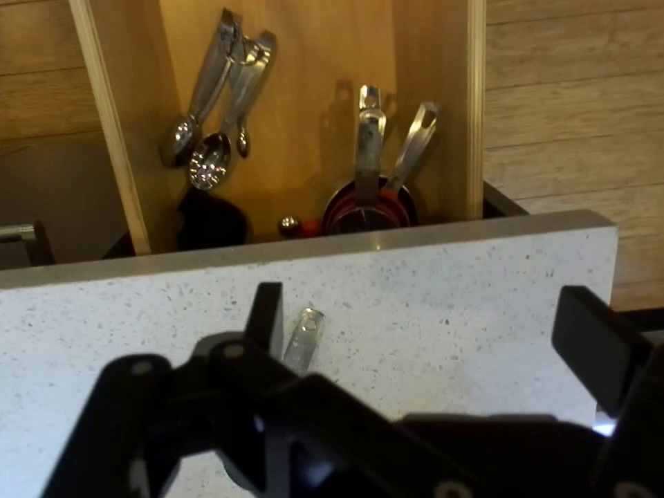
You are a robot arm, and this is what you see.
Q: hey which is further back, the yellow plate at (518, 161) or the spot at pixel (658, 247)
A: No yellow plate visible.
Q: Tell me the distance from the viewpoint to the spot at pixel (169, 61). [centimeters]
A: 41.7
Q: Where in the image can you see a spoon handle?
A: (304, 339)
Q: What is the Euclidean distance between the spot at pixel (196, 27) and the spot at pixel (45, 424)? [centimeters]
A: 32.3
